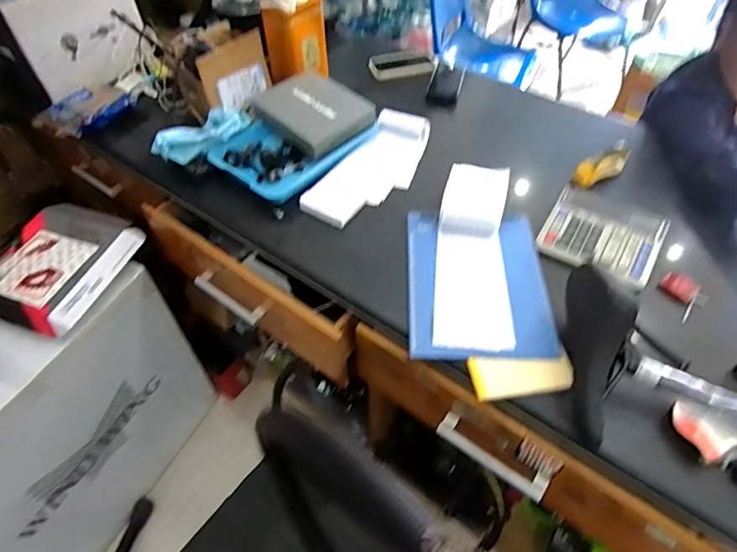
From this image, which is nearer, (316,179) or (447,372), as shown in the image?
(447,372)

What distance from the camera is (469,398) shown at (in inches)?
29.54

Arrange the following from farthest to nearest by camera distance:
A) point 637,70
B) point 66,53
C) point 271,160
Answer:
point 637,70 → point 66,53 → point 271,160

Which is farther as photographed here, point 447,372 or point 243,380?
point 243,380

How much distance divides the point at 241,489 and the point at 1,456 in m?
0.682

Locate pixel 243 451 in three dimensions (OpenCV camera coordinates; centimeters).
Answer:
(-39.6, 55.5, 153.8)

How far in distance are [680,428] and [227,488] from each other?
126.2 centimetres

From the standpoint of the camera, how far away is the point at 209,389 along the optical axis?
1.502 m

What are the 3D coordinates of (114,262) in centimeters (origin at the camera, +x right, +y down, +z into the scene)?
(-54.6, -3.0, 104.7)

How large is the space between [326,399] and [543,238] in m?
0.808

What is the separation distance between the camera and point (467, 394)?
74.8 cm

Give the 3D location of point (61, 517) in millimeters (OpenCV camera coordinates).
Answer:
(-734, 577, 1164)

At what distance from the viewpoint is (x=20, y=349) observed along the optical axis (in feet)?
3.177

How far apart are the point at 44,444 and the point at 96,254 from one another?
0.427 m

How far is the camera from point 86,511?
3.997ft

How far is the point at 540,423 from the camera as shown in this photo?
27.56 inches

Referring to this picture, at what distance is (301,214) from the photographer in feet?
3.154

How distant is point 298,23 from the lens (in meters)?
1.162

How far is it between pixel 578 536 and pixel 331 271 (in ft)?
3.115

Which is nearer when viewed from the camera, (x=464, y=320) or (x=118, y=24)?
(x=464, y=320)

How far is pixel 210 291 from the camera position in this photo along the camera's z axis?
41.24 inches

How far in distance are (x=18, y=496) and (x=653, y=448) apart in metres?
1.224

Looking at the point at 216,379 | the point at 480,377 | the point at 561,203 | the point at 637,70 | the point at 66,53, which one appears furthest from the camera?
the point at 637,70
